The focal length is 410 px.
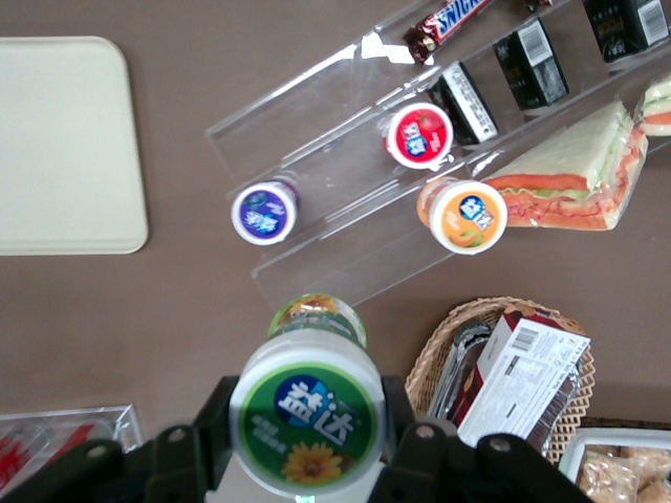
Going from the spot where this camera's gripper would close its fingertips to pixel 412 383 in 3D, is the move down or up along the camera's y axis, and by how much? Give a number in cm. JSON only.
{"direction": "down", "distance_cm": 11.6}

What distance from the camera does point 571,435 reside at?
0.523 metres

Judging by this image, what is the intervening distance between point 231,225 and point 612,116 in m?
0.431

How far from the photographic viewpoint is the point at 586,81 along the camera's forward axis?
46.4 cm

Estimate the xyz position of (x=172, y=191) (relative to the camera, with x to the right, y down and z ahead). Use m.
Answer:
(-0.220, -0.080, 0.529)

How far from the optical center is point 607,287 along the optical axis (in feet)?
1.805

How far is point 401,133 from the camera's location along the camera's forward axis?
1.146 ft

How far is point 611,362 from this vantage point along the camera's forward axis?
0.578 m

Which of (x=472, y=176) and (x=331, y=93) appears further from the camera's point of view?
(x=331, y=93)

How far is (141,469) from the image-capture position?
0.097 m

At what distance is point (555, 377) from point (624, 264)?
0.210m

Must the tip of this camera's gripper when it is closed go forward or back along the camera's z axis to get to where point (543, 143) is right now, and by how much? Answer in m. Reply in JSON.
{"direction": "forward", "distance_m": 0.193}

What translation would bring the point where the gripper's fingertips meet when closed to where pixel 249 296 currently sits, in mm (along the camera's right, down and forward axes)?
(-117, 8, 408)

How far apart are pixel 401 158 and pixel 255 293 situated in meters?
0.303

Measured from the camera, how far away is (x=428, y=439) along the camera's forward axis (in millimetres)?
100

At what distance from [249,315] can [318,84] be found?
0.322 meters

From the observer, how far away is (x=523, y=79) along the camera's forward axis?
0.371 metres

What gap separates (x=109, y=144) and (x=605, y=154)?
0.539 m

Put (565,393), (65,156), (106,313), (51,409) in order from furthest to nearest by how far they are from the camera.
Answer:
1. (51,409)
2. (106,313)
3. (65,156)
4. (565,393)

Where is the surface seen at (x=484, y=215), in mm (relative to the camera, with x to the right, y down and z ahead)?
(107, -27, 298)

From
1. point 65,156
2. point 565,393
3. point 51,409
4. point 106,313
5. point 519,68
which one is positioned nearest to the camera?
point 519,68

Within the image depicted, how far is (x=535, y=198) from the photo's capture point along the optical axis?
1.042 ft

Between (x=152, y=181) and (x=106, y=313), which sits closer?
(x=152, y=181)

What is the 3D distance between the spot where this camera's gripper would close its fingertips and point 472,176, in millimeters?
285

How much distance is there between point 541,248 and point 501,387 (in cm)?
19.7

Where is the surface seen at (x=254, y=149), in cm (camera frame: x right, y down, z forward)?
(-10.9, -13.1, 51.3)

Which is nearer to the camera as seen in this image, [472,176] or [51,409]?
[472,176]
